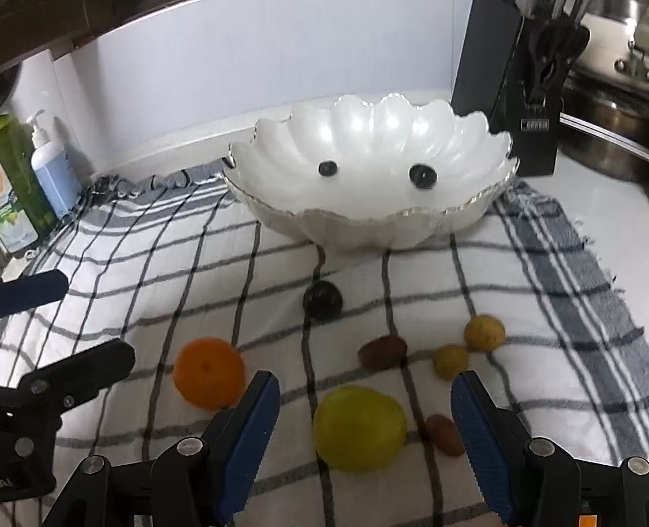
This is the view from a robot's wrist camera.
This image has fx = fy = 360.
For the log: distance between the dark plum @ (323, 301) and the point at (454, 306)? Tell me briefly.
The distance of the dark plum @ (323, 301) from the point at (454, 306) is about 95 mm.

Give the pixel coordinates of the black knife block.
(511, 74)

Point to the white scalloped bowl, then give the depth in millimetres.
(349, 230), 242 mm

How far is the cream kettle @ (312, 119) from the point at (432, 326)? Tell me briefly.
I can't see the cream kettle here.

